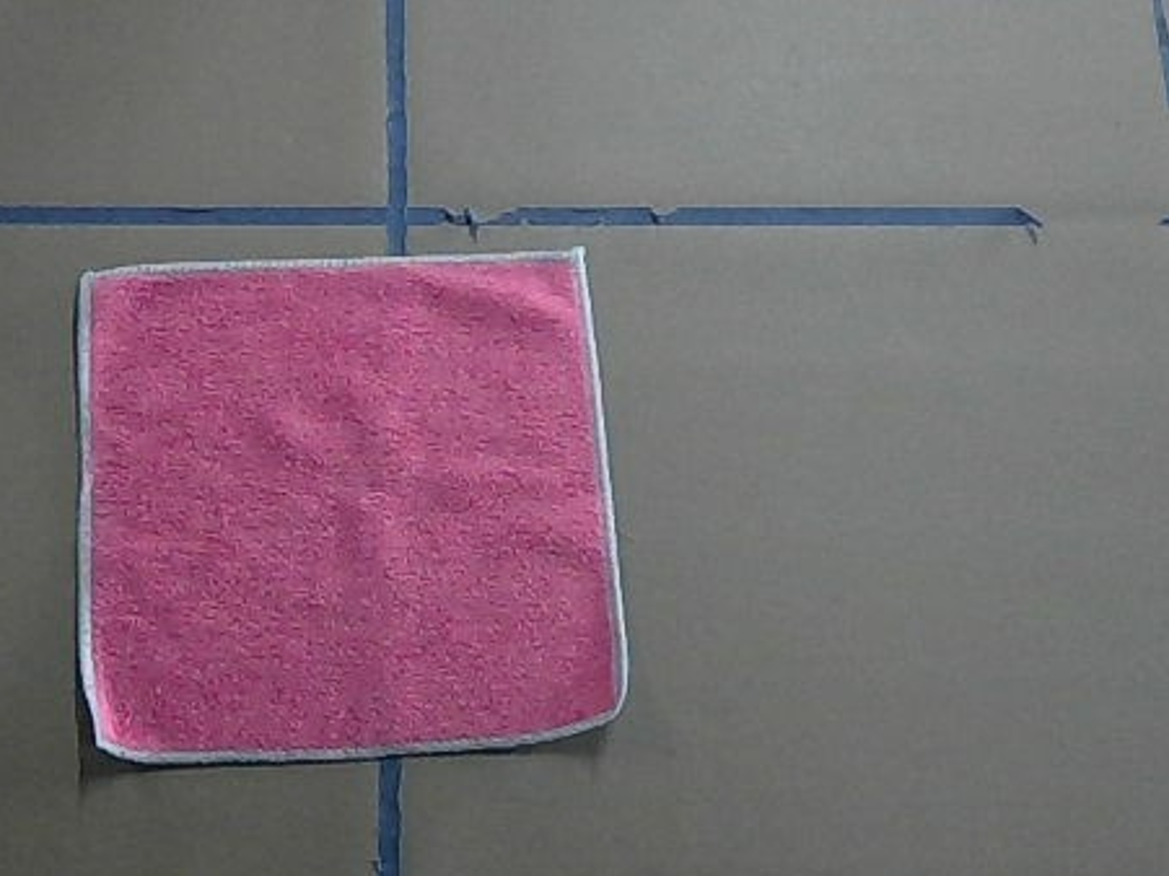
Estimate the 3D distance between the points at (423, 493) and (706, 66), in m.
0.274
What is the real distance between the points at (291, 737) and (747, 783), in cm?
20.2
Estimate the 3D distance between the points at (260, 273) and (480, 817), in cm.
28.1
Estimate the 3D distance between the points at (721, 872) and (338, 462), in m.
0.253
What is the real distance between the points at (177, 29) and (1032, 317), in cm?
45.3
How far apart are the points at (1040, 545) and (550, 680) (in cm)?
23.8
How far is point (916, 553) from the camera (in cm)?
83.6
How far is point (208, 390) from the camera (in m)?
0.857
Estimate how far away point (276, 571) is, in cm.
82.9
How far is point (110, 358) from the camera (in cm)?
86.7
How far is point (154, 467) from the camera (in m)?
0.847
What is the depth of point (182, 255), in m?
0.888
